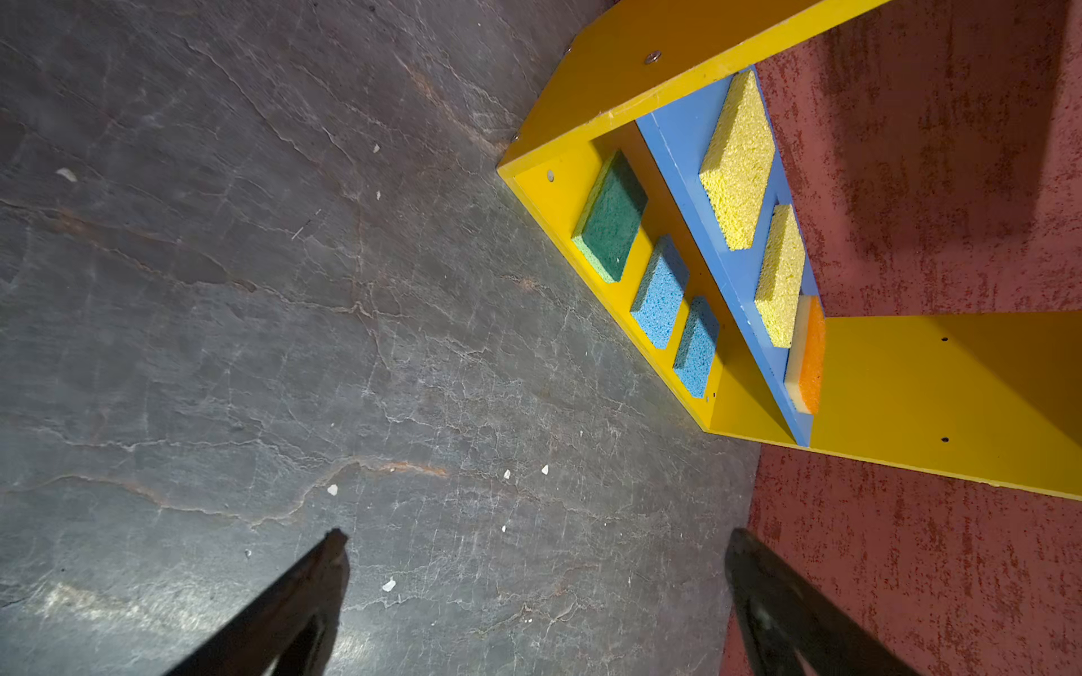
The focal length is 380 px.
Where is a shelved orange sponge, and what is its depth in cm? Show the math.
Pixel: (809, 336)
Edges: (800, 411), (812, 296)
Apparent size = √((812 − 800)² + (411 − 296)²) = 116 px
True size ≈ 12.9 cm
Distance = focal length × true size / apparent size = 380 × 12.9 / 116 = 42.3 cm
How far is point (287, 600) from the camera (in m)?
0.073
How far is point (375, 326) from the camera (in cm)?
25.9
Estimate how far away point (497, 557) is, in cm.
33.1
